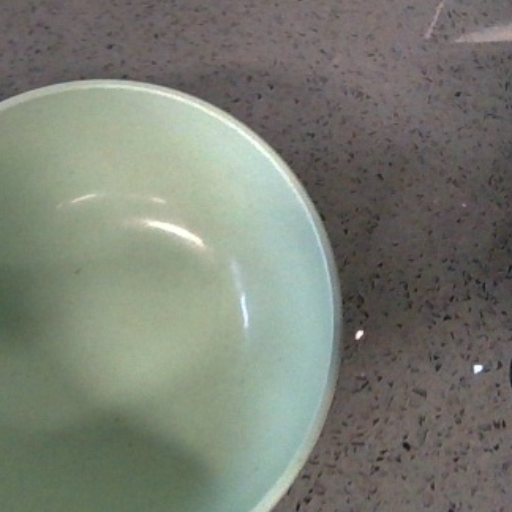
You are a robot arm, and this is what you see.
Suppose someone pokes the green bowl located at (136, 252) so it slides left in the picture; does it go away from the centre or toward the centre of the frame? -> Away from the centre.
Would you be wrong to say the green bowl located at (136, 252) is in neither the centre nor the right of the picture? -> No.
